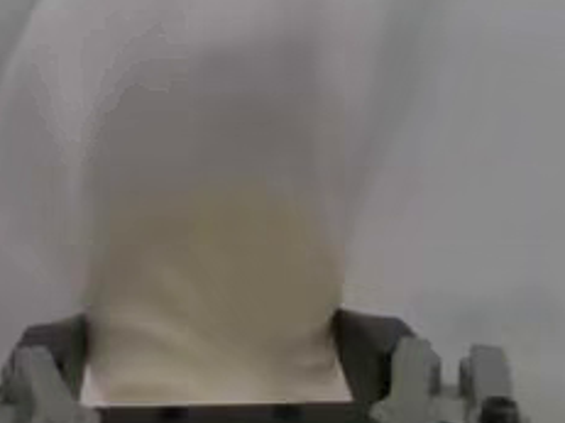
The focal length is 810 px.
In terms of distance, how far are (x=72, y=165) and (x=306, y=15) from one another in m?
0.085

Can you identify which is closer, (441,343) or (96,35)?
(96,35)

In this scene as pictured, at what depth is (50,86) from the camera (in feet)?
0.726

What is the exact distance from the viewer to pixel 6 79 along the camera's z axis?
214mm

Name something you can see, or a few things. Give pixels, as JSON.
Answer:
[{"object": "pale bun", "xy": [214, 272]}]

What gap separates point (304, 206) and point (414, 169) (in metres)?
0.038

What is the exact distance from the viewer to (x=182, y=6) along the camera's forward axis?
23.3cm

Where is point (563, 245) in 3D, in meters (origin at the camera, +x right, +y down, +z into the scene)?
(0.092, 0.011, 0.280)

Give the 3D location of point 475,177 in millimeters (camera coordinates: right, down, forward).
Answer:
(62, -12, 270)

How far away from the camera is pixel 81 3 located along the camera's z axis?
0.219m

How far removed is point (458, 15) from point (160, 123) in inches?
3.99

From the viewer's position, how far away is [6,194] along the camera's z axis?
221mm

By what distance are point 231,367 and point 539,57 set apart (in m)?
0.141

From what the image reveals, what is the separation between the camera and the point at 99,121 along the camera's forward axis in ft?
0.761

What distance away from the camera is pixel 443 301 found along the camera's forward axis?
0.897 ft

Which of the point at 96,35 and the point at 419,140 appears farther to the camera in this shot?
the point at 419,140

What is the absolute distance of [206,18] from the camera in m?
0.237
